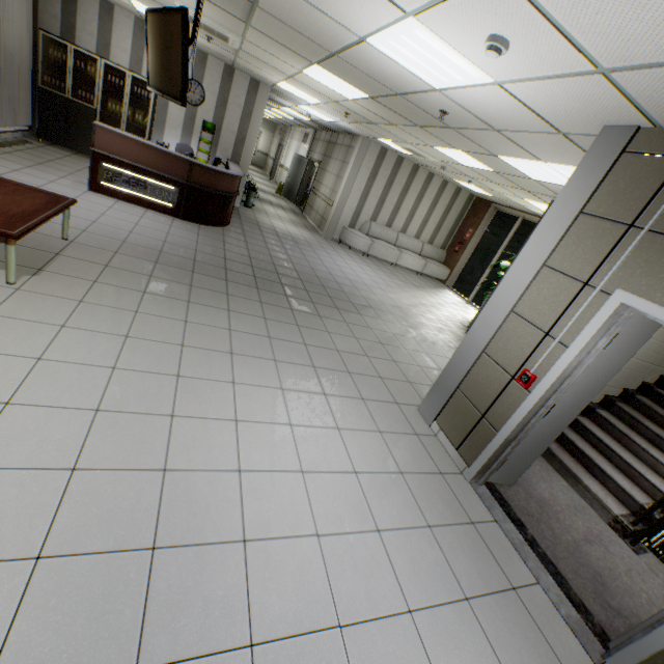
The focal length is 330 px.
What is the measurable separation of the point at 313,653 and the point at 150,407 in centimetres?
193

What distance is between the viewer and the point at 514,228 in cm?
1082

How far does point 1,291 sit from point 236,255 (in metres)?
3.72

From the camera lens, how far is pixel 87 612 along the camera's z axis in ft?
4.96

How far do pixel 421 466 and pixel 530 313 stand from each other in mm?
1794

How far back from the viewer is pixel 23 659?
1330 mm

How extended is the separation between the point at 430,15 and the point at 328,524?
372 cm

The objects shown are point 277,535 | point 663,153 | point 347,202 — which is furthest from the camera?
point 347,202

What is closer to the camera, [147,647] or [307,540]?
[147,647]

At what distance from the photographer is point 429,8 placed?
2340 mm

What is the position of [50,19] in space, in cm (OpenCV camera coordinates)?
(-614, -682, 724)

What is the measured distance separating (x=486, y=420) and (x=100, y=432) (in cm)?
330

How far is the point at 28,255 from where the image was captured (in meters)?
3.72

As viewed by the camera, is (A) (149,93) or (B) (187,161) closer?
(B) (187,161)

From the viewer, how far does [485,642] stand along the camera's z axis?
2.08m

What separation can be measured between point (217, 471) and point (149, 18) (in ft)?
17.9

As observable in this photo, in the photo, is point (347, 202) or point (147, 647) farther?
point (347, 202)

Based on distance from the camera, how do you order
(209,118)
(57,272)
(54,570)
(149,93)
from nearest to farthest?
(54,570) → (57,272) → (149,93) → (209,118)

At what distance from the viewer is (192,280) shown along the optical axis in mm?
4781

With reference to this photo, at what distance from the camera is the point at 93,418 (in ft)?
7.68

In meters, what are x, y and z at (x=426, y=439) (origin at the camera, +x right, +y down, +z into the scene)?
(1.06, 1.20, 3.70)

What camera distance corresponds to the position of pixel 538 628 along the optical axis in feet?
7.56

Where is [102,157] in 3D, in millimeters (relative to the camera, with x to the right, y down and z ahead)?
(-4196, -3192, 6062)
